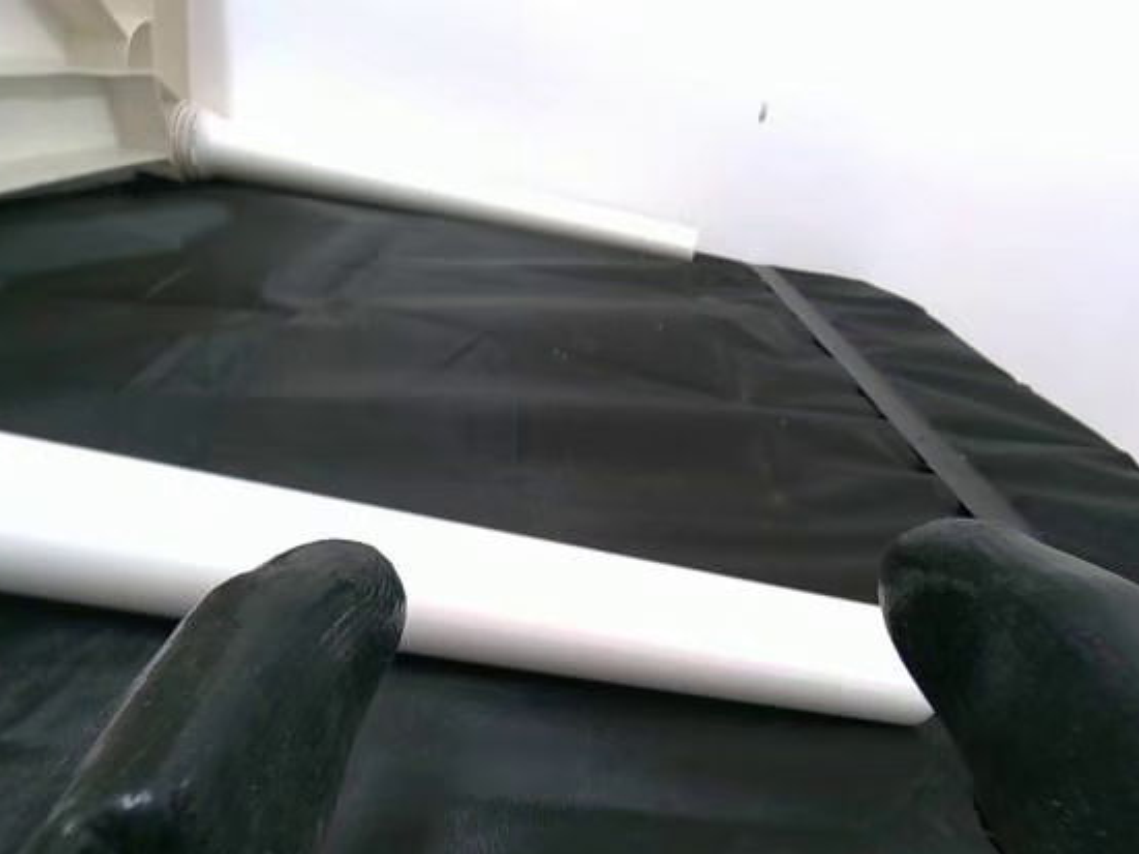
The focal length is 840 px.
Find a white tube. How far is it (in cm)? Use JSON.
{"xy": [211, 145], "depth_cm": 57.9}
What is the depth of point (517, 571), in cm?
17.9
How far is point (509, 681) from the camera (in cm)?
17.8
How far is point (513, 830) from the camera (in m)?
0.151
